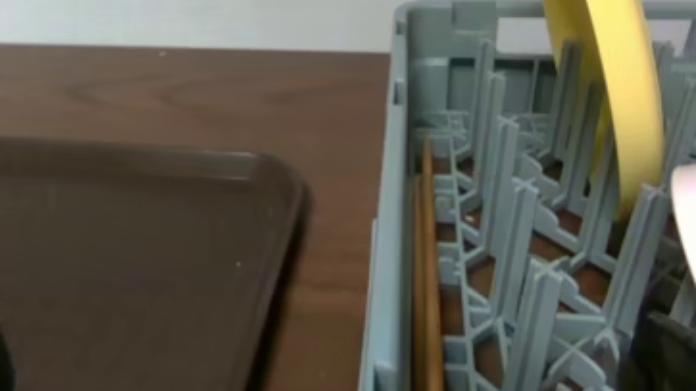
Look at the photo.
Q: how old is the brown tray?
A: Can't tell from a photo.
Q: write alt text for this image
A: A dark brown tray on a wooden surface beside a grey-blue rack holding a yellow dish and thin wooden sticks.
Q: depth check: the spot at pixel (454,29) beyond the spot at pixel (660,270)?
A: yep
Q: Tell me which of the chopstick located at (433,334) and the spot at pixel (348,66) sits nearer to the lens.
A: the chopstick located at (433,334)
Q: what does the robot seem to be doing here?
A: It looks like it's loading or unloading a dish rack.
